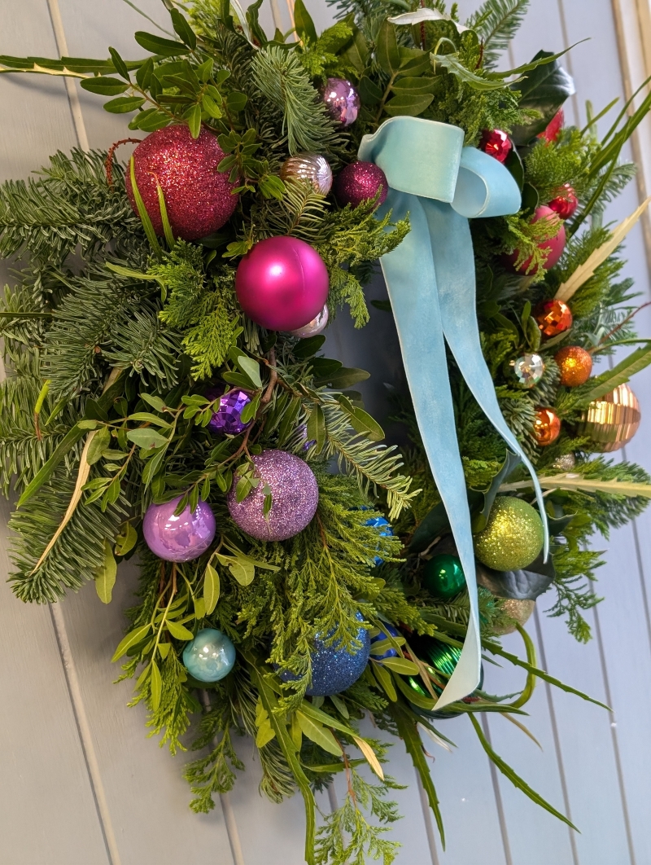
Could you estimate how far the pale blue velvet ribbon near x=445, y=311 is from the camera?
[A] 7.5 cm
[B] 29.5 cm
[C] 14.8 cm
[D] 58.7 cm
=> D
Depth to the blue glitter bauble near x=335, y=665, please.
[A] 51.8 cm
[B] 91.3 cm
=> A
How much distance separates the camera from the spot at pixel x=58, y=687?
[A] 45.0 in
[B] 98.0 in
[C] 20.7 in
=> C
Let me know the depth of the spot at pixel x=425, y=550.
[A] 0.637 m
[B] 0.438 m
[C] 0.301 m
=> A
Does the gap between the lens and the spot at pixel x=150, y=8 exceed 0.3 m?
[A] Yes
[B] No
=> A
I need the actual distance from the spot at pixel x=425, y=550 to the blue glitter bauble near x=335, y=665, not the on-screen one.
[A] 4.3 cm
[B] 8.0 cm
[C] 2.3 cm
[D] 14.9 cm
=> D
